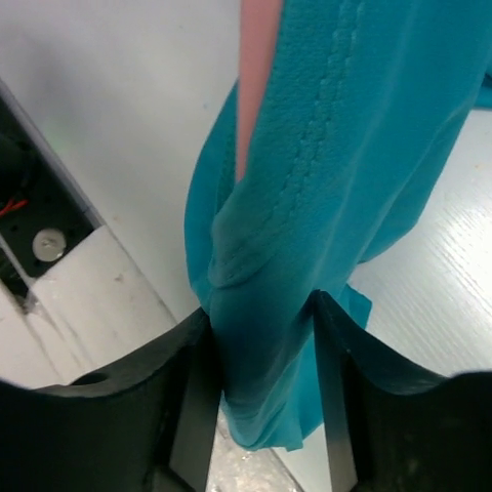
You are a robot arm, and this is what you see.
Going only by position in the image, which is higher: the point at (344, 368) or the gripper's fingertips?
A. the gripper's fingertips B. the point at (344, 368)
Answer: A
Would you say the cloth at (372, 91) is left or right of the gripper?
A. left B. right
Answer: B
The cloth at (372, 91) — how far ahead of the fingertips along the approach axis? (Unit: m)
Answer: 0.007 meters
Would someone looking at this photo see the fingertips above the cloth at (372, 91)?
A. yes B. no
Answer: B
